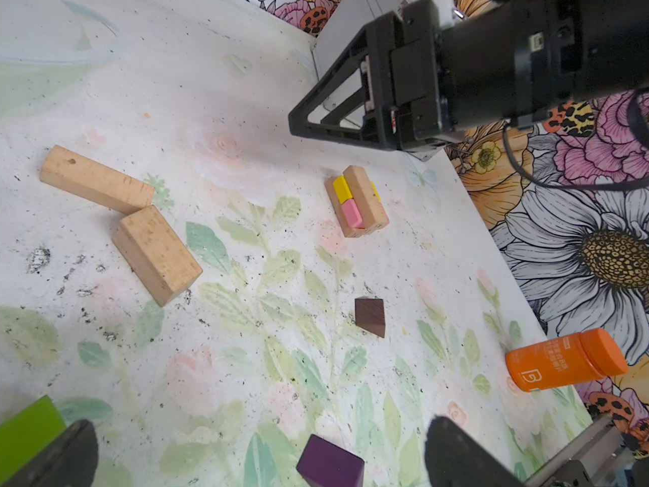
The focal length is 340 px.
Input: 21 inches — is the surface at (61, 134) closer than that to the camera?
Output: Yes.
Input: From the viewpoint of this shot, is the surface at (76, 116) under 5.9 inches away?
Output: No.
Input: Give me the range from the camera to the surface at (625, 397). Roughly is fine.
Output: 26 inches.
